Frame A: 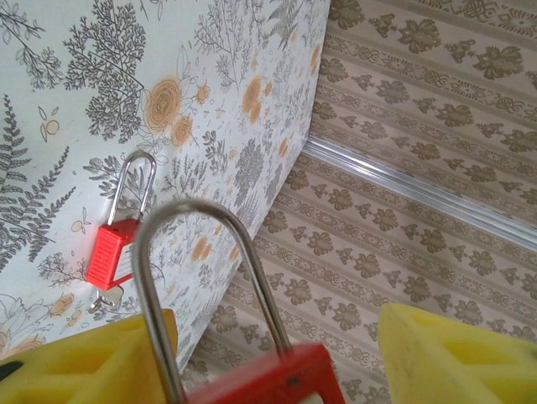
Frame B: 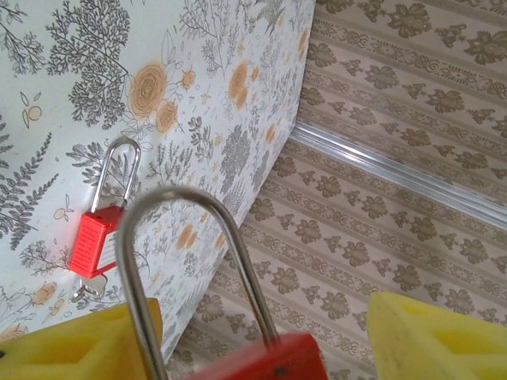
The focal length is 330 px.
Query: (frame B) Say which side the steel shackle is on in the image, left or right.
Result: left
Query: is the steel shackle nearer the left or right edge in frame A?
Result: left
